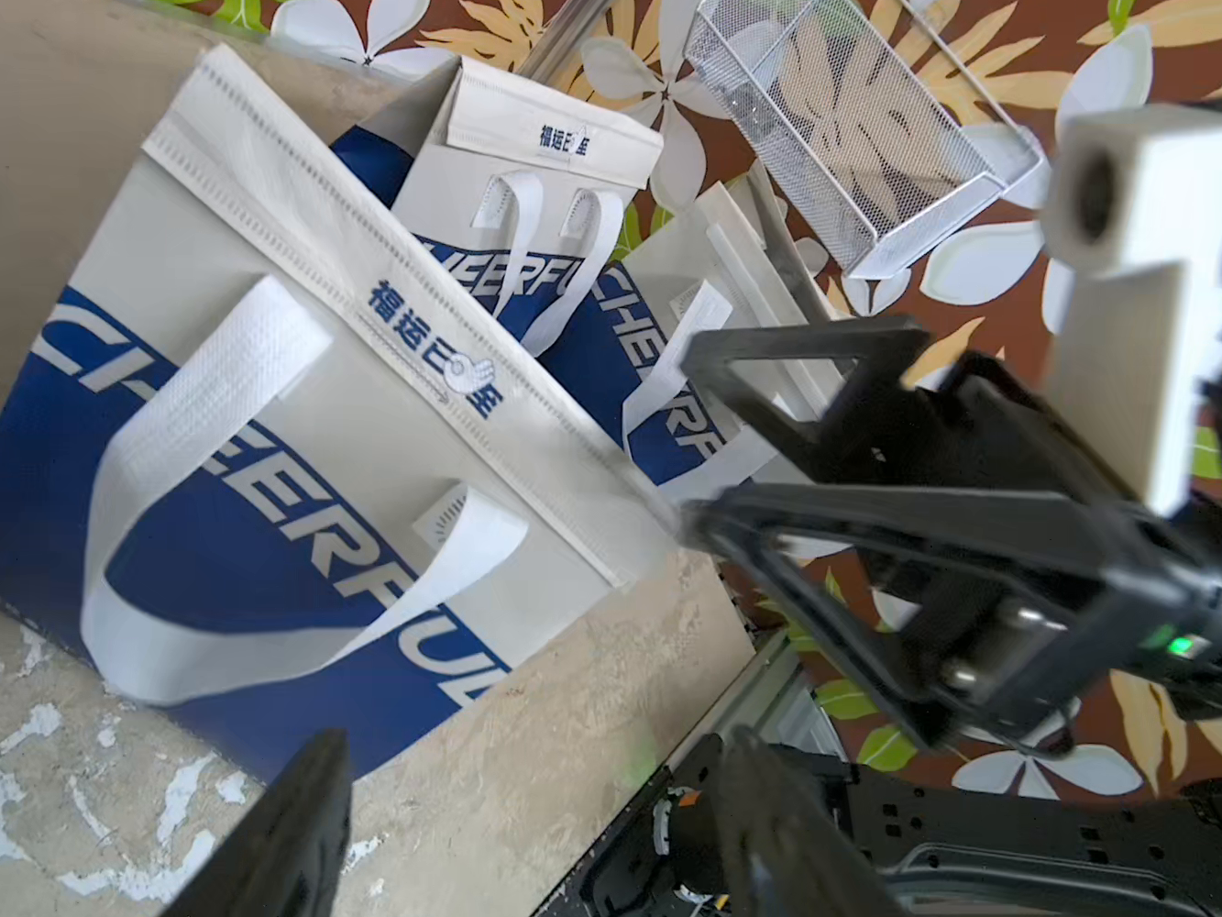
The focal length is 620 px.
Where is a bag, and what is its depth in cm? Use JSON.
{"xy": [294, 501], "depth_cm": 20.4}
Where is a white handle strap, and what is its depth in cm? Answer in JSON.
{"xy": [612, 206], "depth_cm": 39.8}
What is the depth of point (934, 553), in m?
0.14
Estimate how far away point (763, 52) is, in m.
0.66
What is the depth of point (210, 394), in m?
0.17
